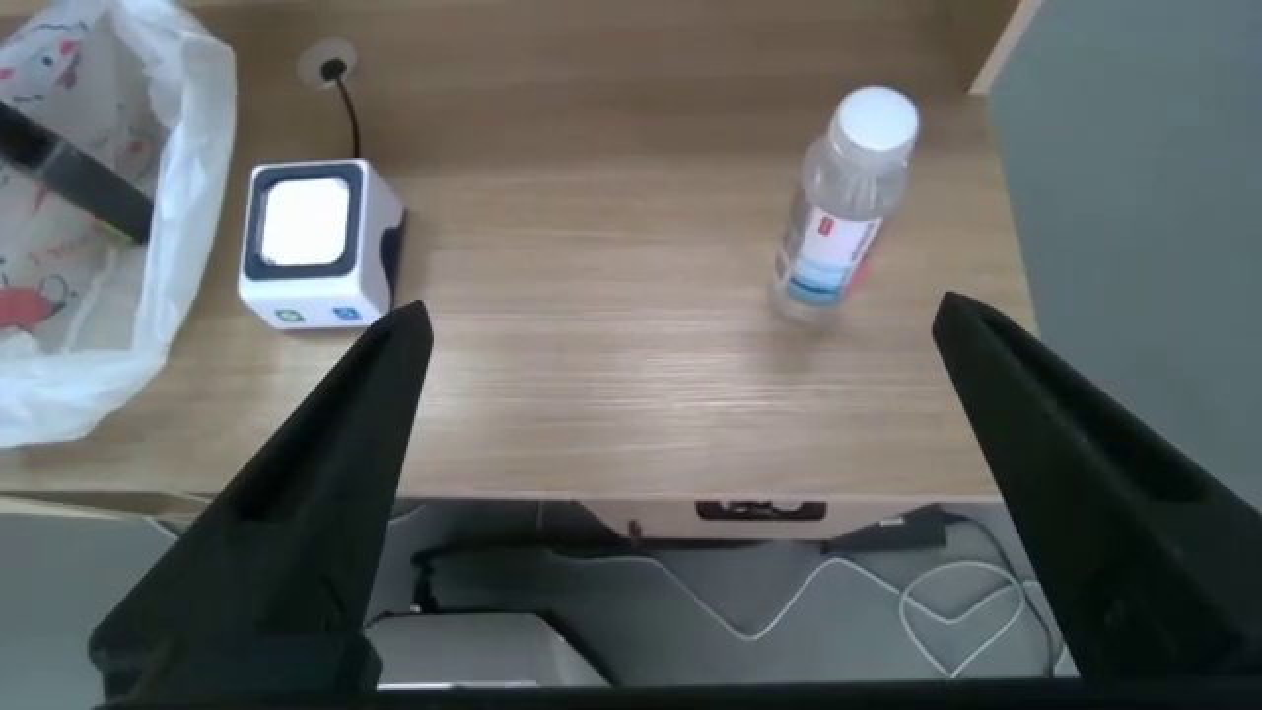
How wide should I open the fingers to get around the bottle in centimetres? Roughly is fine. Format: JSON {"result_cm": 5}
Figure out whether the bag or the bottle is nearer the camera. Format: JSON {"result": "bottle"}
